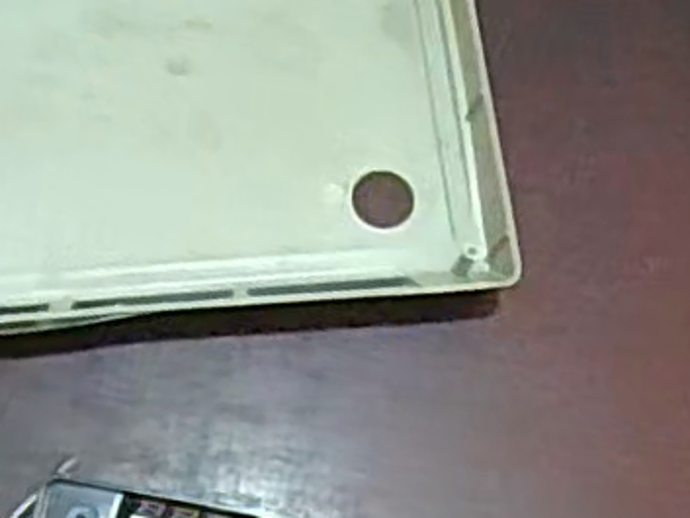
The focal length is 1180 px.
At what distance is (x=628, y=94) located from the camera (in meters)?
0.645

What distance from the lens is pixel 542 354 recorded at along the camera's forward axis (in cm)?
56.5

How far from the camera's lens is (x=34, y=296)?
20.94 inches

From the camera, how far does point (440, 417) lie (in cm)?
53.7

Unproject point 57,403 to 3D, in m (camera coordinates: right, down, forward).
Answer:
(-0.131, 0.066, 0.526)

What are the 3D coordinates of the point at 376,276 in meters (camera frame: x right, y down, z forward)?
(0.013, 0.008, 0.556)

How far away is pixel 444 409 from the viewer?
0.539 meters

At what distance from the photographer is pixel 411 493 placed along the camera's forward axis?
0.530 metres

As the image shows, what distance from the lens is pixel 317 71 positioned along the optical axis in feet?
1.971

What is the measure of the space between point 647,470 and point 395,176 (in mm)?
177

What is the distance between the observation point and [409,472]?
1.745ft

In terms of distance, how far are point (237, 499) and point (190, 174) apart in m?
0.160

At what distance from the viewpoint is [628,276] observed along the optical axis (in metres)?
0.603

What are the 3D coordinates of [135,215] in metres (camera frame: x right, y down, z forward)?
(-0.103, -0.021, 0.567)
